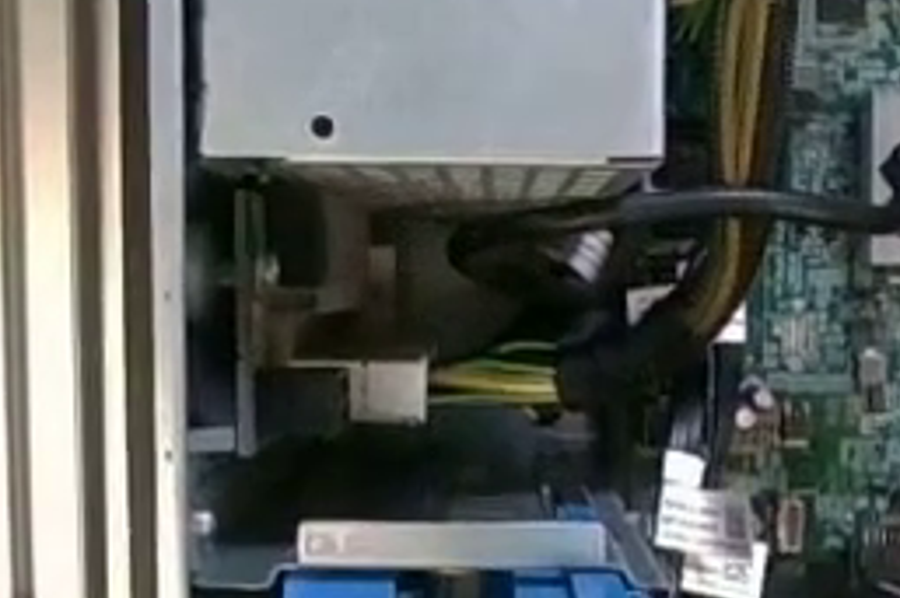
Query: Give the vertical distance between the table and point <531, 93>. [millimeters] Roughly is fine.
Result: 167 millimetres
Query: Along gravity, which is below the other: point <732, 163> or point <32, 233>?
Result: point <32, 233>
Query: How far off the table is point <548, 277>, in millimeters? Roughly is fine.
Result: 28 millimetres
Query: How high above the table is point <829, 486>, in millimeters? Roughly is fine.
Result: 16 millimetres
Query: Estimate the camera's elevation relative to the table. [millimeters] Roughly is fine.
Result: 355 millimetres
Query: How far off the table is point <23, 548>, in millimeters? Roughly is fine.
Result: 0 millimetres
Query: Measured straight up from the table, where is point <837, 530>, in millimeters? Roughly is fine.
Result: 16 millimetres
